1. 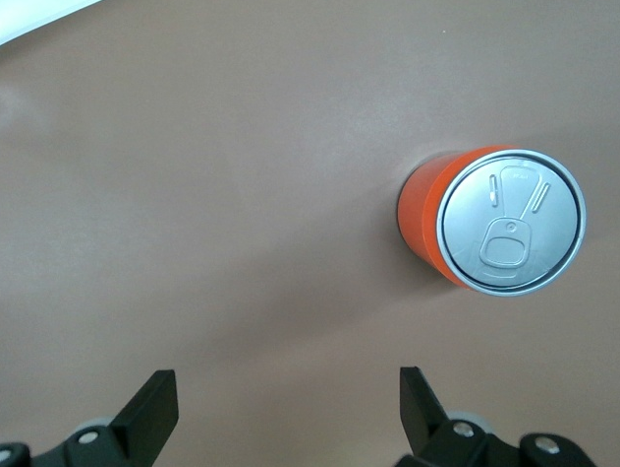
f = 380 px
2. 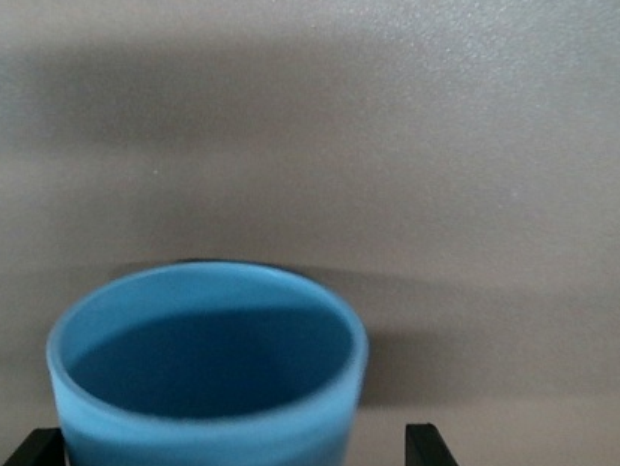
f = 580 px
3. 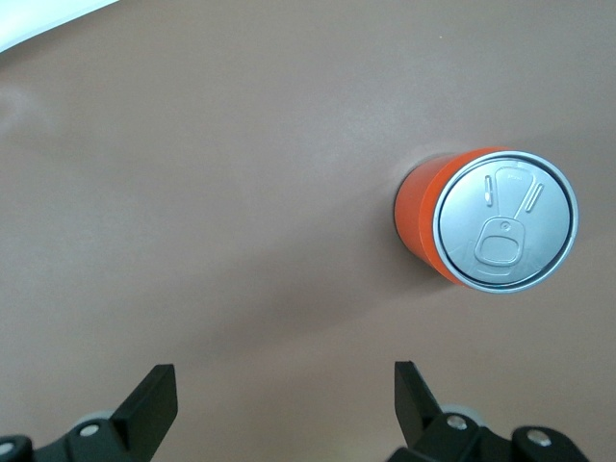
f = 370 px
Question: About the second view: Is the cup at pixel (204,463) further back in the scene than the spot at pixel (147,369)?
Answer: no

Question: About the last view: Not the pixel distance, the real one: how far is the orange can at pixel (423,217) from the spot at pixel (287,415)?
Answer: 0.466 m

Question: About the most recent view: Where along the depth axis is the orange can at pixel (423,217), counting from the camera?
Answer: 0.456 m

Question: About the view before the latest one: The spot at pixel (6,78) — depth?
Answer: 0.155 m

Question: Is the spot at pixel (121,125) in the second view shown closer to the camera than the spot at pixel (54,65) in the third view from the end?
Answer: yes

